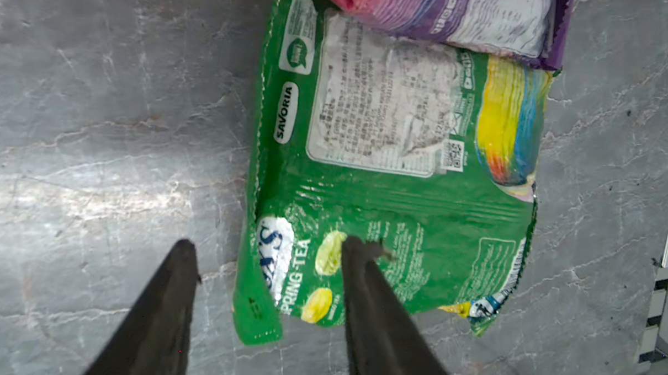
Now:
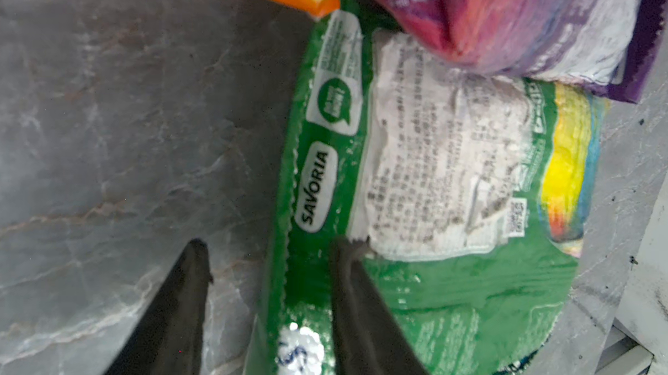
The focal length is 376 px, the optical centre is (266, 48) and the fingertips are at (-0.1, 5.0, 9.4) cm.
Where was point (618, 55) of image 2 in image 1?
[534, 29]
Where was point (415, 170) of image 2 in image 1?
[354, 101]
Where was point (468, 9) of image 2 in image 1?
out of view
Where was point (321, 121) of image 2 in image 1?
[288, 67]
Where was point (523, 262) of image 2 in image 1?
[464, 194]
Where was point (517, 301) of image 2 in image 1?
[462, 227]
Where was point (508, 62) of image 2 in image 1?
[404, 19]
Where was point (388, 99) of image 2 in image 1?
[335, 53]
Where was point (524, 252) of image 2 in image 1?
[464, 185]
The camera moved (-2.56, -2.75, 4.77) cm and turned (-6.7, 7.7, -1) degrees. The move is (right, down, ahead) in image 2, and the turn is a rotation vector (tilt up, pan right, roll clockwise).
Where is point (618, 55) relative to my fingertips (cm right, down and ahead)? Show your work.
Same point in image 1: (534, 29)
Lens distortion: small
Corrected for the turn = (534, 29) rotated by (6.7, -7.7, 1) degrees = (467, -8)
Parallax in x = 467 − 618 = -151 px
Pixels from centre = 467 − 266 = 201 px
Depth = (focal length × move right − pixels from centre × move ahead) / parallax = (376 × (-2.56) − 201 × 4.77) / (-151) = (-962.56 − 958.77) / (-151) = -1921.33 / (-151) = 12.7 cm
Right of the camera = (x − centre x) × depth / focal length = (618 − 266) × 12.7 / 376 = 11.9 cm
Down from the camera = (y − centre y) × depth / focal length = (55 − 48) × 12.7 / 376 = 0.2 cm
Offset = (right, down, depth) − fingertips = (11.9, 0.2, 12.7) − (-0.1, 5.0, 9.4) = (12.0, -4.8, 3.3) cm
Between the fingers? no
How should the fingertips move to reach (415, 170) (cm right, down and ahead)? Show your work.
Same point in image 1: (354, 101)
Lens distortion: small
Corrected for the turn = (354, 101) rotated by (6.7, -7.7, 1) degrees = (301, 57)
Parallax in x = 301 − 415 = -114 px
Pixels from centre = 301 − 266 = 35 px
Depth = (focal length × move right − pixels from centre × move ahead) / parallax = (376 × (-2.56) − 35 × 4.77) / (-114) = (-962.56 − 166.95) / (-114) = -1129.51 / (-114) = 9.9 cm
Right of the camera ≈ 3.9 cm
Down from the camera ≈ 3.0 cm
Offset = (right, down, depth) − fingertips = (3.9, 3.0, 9.9) − (-0.1, 5.0, 9.4) = (4.0, -2.0, 0.5) cm
Between the fingers? maybe
